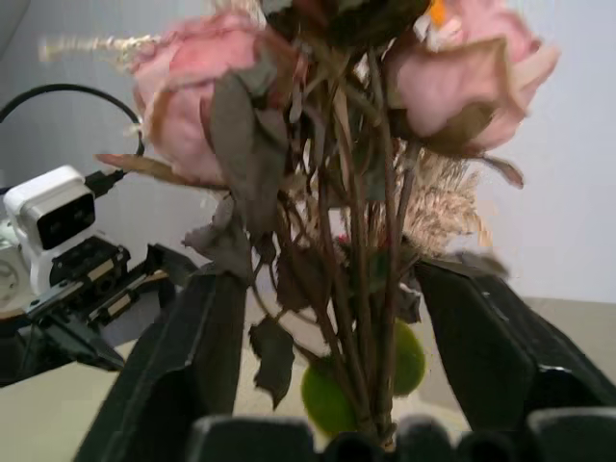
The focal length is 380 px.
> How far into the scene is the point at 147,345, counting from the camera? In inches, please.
2.5 inches
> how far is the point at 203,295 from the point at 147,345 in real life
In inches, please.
0.6 inches
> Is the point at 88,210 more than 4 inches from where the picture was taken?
yes
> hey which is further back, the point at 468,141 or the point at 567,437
the point at 468,141
